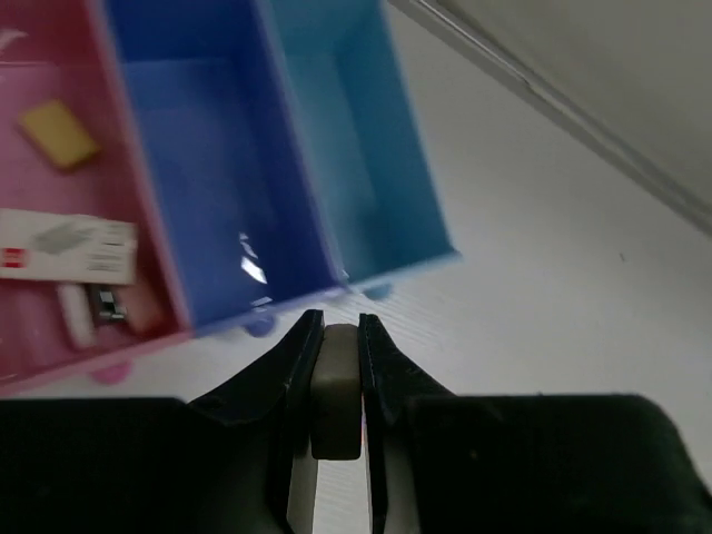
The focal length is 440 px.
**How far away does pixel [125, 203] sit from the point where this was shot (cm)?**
24.4 centimetres

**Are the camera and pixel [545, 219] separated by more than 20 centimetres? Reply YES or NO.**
YES

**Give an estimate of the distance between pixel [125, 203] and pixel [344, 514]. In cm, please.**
23.3 centimetres

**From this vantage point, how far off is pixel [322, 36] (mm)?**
285 millimetres

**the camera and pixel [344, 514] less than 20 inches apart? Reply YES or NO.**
YES

